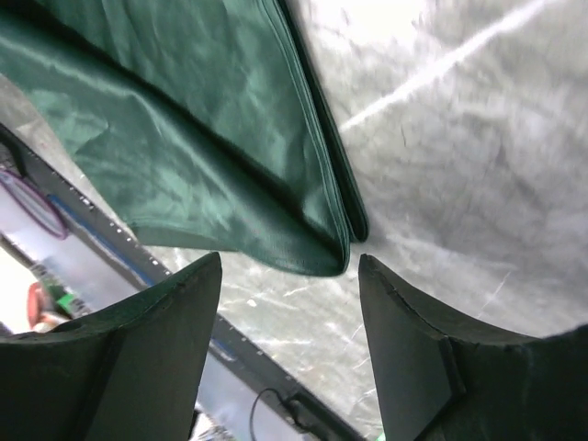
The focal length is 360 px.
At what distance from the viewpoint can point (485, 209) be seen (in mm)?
136

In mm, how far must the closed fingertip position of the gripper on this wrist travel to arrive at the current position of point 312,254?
27

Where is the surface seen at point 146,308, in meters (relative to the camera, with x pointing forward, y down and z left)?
(0.089, 0.022, 0.038)

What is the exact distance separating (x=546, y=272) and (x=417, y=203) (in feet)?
0.18

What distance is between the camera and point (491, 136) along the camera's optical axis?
119mm

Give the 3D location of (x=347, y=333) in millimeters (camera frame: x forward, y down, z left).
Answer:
(246, 79, -32)

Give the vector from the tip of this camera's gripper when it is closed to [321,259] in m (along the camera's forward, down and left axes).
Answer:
(0.023, 0.001, -0.015)

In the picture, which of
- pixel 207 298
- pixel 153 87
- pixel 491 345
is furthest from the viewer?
pixel 153 87

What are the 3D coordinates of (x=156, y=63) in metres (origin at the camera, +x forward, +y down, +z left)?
(0.187, -0.081, 0.075)

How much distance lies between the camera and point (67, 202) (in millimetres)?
423

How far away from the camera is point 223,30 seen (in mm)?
150

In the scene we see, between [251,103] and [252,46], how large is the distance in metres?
0.03

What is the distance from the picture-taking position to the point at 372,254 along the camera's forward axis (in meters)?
0.18

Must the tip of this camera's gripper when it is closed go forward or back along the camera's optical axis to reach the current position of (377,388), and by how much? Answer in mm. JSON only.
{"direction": "back", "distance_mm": 36}

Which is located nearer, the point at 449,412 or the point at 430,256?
the point at 449,412

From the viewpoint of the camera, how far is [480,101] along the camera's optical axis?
4.54 inches

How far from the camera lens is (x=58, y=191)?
1.367 ft

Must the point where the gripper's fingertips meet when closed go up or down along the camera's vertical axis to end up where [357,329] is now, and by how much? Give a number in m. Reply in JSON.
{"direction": "down", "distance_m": 0.054}

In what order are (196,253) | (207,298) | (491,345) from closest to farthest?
(491,345)
(207,298)
(196,253)

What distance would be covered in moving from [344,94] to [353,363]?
201 mm

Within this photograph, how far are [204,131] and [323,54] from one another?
8.8cm

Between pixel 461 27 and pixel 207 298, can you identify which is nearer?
pixel 461 27

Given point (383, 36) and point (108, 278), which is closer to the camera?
point (383, 36)

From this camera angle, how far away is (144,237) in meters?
0.31

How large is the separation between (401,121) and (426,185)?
0.092 ft

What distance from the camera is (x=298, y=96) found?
0.488 feet

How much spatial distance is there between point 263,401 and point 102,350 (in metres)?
0.43
